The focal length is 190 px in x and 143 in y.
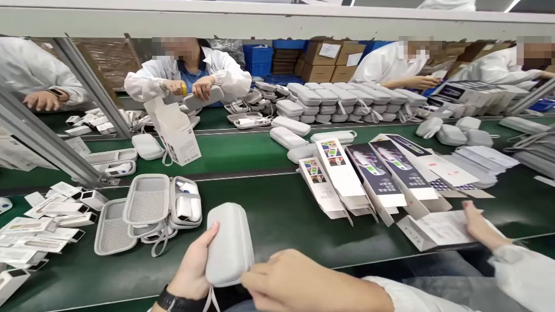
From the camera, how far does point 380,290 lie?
264mm

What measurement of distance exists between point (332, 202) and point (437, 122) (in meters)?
0.844

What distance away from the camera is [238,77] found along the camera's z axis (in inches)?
33.32

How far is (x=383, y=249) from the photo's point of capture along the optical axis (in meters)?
0.508

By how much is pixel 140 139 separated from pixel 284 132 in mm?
554

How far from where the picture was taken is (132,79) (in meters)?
0.726

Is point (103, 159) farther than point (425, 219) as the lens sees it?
Yes

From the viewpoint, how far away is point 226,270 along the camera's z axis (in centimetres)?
25.5

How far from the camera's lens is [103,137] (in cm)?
70.9

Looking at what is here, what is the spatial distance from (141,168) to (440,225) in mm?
892

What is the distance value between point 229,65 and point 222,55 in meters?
0.070

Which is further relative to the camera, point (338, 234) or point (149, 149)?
point (149, 149)

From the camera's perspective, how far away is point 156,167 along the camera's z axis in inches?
24.32

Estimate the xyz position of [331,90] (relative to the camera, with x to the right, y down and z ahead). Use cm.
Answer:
(25.3, -42.6, 100.6)

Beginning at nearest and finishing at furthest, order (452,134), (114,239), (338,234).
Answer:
(114,239) → (338,234) → (452,134)

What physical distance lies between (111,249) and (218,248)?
0.272 m

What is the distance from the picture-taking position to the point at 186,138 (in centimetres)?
56.8

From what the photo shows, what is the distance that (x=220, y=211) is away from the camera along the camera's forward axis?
0.348 metres

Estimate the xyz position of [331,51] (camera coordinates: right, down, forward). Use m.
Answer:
(0.706, -1.902, 2.875)

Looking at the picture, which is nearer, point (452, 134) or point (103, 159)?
point (103, 159)

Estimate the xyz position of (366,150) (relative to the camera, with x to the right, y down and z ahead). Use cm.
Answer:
(22.0, -1.8, 51.3)

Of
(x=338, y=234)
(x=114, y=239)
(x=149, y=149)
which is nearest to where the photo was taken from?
(x=114, y=239)

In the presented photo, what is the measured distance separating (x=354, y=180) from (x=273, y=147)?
416 mm
